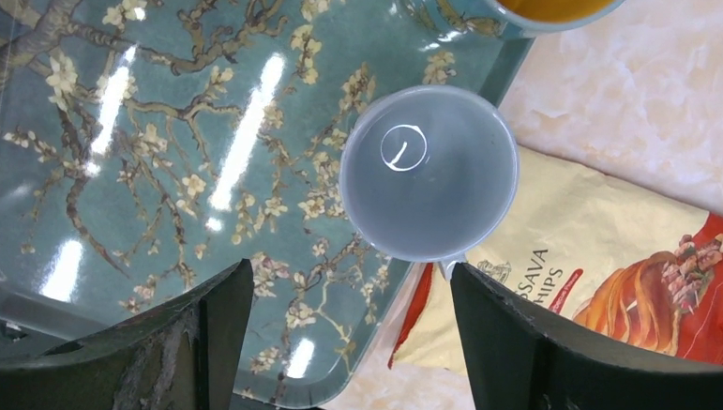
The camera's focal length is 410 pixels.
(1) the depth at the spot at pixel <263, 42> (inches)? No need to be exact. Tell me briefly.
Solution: The spot at pixel <263, 42> sits 10 inches from the camera.
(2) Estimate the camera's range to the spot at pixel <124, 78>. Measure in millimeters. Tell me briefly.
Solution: The spot at pixel <124, 78> sits 260 millimeters from the camera.
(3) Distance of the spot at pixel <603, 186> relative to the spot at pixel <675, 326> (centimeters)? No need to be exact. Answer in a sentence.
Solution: The distance of the spot at pixel <675, 326> from the spot at pixel <603, 186> is about 14 centimeters.
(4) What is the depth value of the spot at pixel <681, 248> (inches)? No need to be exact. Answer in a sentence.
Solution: The distance from the camera to the spot at pixel <681, 248> is 12 inches.
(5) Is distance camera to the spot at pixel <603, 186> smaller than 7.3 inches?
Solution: No.
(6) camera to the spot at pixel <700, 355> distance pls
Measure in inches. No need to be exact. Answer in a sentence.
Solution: The distance between the lens and the spot at pixel <700, 355> is 13 inches.
